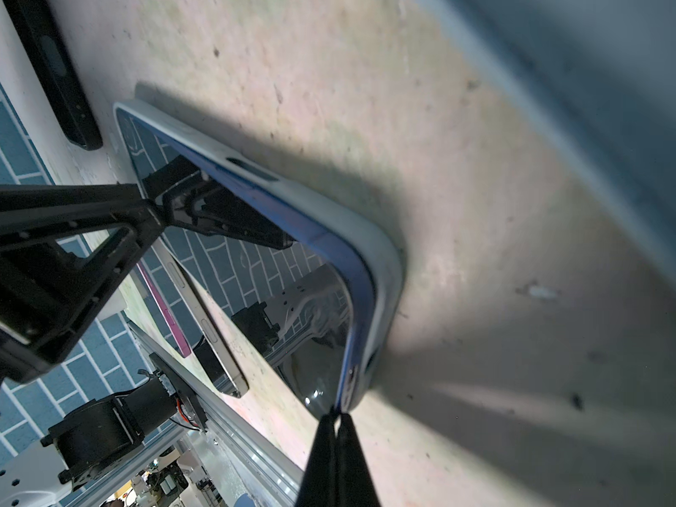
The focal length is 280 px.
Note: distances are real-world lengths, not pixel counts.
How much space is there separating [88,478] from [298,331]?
413 mm

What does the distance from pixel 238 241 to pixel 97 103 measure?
15.8cm

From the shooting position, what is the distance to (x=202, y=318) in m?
0.190

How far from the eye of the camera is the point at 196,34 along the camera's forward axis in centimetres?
8.9

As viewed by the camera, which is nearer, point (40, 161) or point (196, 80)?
point (196, 80)

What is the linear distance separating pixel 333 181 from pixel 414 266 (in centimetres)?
2.9

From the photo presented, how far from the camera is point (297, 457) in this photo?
0.624ft

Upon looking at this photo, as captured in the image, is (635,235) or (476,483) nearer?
(635,235)

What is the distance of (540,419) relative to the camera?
6.3 cm

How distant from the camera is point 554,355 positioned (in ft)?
0.184

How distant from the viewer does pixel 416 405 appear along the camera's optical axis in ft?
0.291

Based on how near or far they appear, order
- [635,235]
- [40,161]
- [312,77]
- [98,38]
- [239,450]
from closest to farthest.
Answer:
[635,235], [312,77], [98,38], [239,450], [40,161]

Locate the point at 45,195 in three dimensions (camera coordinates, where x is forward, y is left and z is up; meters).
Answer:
(0.104, 0.108, 0.020)

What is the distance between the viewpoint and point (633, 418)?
0.051 meters

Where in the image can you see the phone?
(253, 272)

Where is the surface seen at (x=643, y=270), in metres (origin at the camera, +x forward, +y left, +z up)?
(0.043, -0.045, -0.002)

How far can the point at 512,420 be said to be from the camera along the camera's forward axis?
0.068 m

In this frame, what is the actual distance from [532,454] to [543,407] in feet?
0.051
